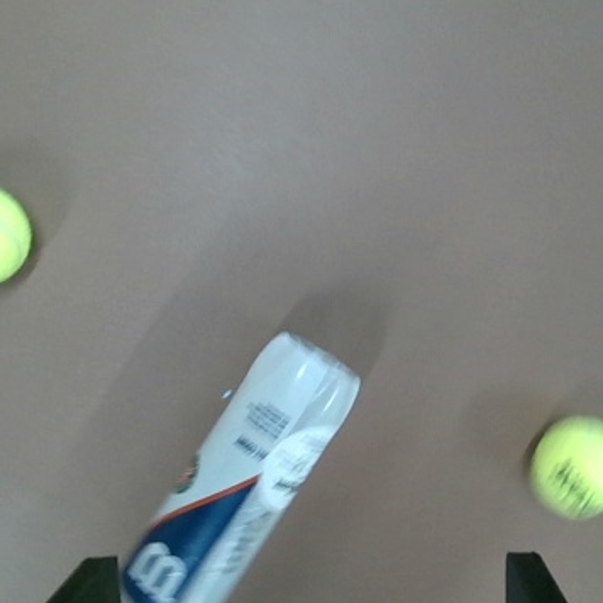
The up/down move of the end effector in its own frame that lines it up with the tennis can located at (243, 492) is 8 centimetres down.
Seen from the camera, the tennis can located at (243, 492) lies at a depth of 43 centimetres.
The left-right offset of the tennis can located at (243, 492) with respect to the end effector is 6 centimetres to the left.
